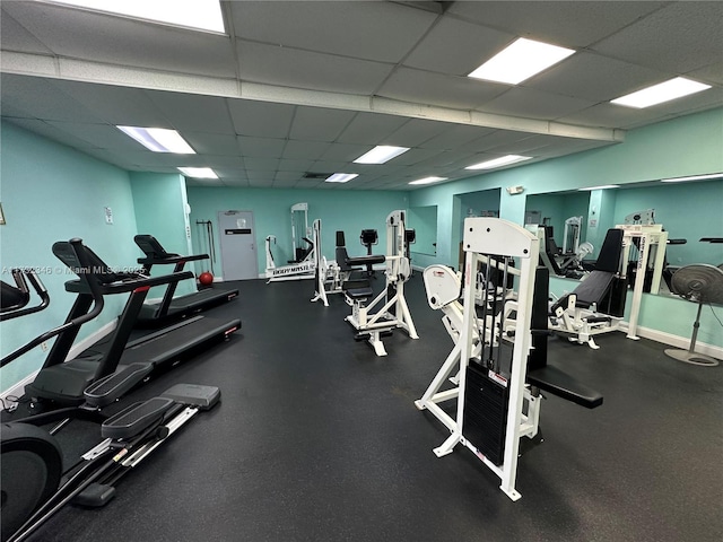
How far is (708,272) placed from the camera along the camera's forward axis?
288 centimetres

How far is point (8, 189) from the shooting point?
8.13ft

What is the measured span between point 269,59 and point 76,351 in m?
3.82

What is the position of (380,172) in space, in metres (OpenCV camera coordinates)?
(0.39, -2.05, 5.86)

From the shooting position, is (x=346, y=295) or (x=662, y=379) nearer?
(x=662, y=379)

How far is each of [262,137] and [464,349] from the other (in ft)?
10.6

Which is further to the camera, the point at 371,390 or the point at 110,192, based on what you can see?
the point at 110,192

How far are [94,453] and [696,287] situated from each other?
5.33m

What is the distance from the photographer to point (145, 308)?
4.23 metres

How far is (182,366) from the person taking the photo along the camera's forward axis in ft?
9.86

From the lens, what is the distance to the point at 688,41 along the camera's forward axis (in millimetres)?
1839

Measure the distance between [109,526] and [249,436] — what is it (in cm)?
77

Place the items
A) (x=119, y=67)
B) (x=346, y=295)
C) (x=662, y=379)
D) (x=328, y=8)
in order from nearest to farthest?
(x=328, y=8)
(x=119, y=67)
(x=662, y=379)
(x=346, y=295)

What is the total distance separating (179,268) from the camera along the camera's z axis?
3.99 metres

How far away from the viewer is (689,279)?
2992 millimetres

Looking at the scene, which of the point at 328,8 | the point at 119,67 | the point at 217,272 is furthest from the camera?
the point at 217,272

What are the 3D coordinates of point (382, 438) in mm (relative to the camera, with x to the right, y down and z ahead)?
(146, 1172, 1970)

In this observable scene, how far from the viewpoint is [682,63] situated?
2.10 m

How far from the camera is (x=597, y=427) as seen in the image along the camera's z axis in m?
2.06

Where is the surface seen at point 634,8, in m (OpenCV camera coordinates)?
(1.49, -1.44, 1.54)

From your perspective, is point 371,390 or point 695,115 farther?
point 695,115

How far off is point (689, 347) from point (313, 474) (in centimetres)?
436

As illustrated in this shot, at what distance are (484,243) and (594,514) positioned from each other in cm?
149
